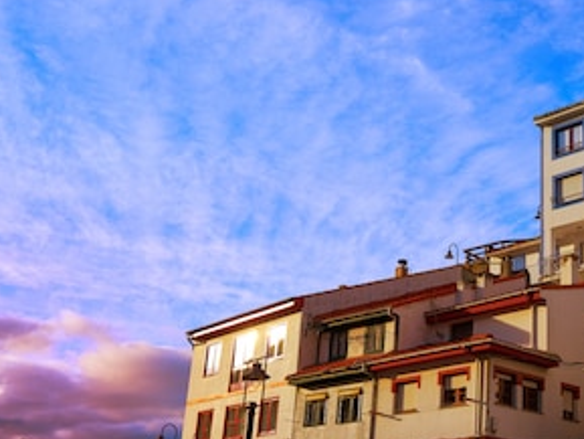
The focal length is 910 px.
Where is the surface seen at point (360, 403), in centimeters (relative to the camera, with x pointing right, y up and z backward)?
(261, -694, -3414)

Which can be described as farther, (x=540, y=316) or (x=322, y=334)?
(x=322, y=334)

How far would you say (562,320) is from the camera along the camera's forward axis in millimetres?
32569

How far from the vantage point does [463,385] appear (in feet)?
98.3

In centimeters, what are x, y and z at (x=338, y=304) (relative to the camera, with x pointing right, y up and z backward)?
(207, -374, -3994)

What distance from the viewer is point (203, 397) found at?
45.4m

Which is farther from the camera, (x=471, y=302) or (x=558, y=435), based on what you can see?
(x=471, y=302)

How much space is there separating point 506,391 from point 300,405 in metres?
10.3

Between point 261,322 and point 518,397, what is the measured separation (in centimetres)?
1512

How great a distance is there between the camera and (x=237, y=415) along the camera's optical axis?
42.1 metres

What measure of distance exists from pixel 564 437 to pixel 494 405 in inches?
148

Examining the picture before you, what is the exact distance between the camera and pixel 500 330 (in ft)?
111

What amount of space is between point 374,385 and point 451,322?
16.4ft

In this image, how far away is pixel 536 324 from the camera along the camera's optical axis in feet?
106

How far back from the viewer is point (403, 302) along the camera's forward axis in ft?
119

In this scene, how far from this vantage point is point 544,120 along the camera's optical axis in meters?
48.7

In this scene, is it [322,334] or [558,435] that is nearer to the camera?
[558,435]

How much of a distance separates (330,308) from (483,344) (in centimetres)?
1175

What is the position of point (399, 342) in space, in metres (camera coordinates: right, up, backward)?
(4.21, -4.83, -35.28)

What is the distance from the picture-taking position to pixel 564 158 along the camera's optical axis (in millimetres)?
47139

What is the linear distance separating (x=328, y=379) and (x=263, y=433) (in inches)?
201
